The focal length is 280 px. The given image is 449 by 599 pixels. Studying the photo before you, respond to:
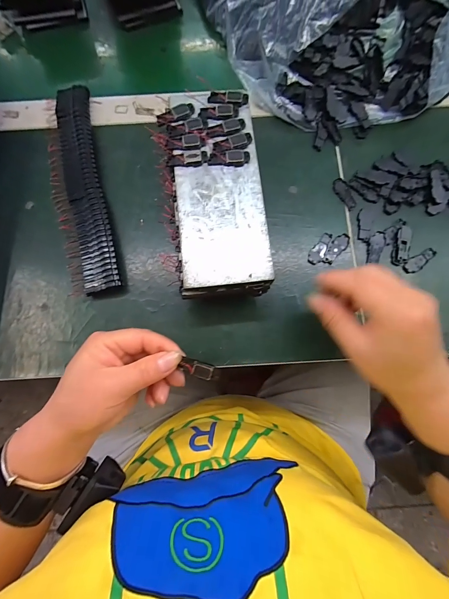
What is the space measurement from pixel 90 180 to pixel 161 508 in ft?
1.056

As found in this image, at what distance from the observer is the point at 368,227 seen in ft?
1.013

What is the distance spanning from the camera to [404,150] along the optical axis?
0.329m

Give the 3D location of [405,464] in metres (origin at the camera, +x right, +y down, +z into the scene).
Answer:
(0.152, 0.139, 0.233)

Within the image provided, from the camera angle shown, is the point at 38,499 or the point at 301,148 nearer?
the point at 38,499

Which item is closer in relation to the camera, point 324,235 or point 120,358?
point 120,358

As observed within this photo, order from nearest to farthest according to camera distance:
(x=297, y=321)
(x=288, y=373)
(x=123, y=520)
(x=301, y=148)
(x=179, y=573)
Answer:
(x=179, y=573), (x=123, y=520), (x=297, y=321), (x=301, y=148), (x=288, y=373)

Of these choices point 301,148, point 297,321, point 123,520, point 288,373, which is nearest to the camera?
point 123,520

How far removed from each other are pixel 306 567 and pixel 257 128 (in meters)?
0.409

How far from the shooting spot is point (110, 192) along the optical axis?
32.1 cm

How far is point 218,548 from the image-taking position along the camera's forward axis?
19.5 cm

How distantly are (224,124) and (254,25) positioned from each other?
5.76 inches

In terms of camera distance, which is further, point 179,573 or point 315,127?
point 315,127

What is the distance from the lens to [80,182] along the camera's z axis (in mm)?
306

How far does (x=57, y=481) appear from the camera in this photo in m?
0.222

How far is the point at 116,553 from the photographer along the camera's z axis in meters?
0.188

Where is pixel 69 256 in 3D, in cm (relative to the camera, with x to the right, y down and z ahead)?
(-17.1, -4.7, 30.4)

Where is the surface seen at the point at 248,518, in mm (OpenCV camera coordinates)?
(18, 165, 209)

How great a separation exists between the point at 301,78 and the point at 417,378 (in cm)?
35.3

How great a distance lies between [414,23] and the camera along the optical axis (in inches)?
14.22

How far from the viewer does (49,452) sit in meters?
0.210

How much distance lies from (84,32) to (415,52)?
442 mm

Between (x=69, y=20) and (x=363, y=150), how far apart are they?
424 mm
